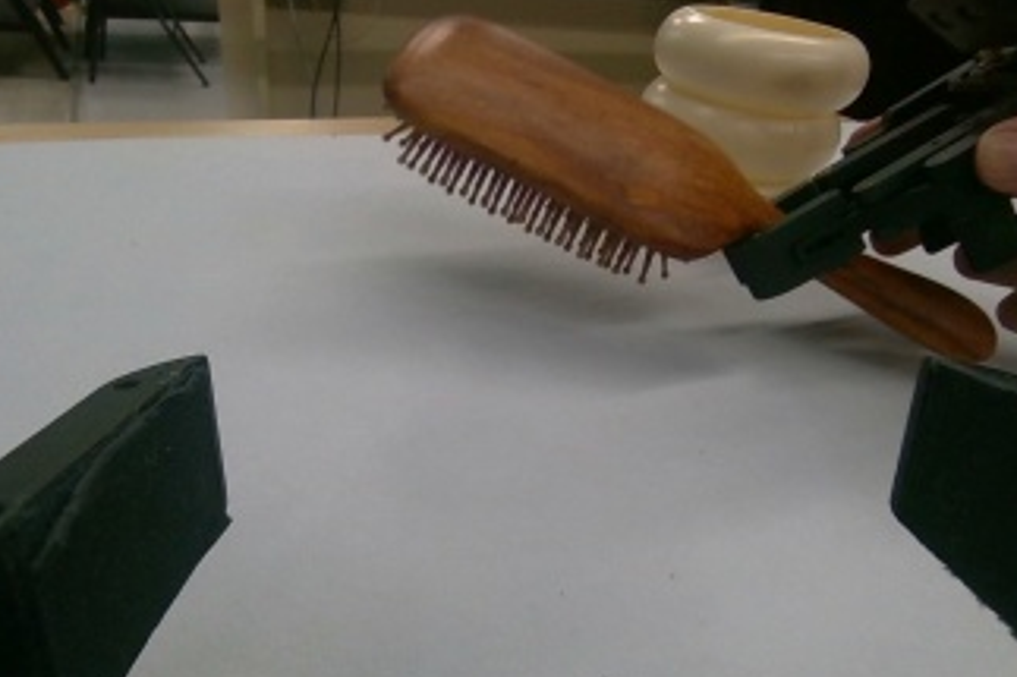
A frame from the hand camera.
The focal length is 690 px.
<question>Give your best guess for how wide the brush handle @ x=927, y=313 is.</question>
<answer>approx. 21 millimeters</answer>
